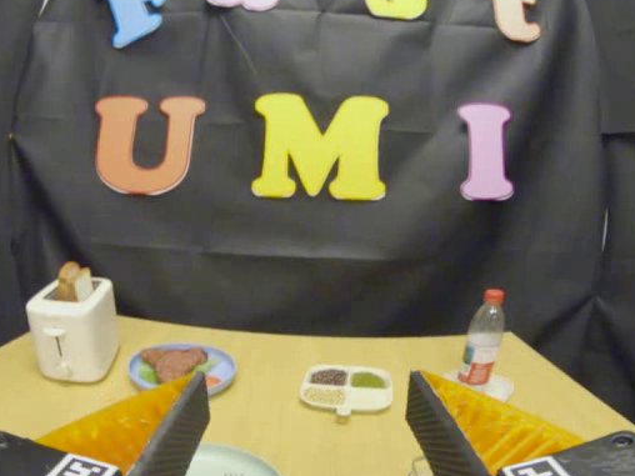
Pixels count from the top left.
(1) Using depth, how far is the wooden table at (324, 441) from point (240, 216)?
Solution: 683 millimeters
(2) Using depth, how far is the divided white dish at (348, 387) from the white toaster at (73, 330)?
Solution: 470 millimeters
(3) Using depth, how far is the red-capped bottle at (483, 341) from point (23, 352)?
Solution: 853 millimeters
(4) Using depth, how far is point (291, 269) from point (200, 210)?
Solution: 295 millimeters
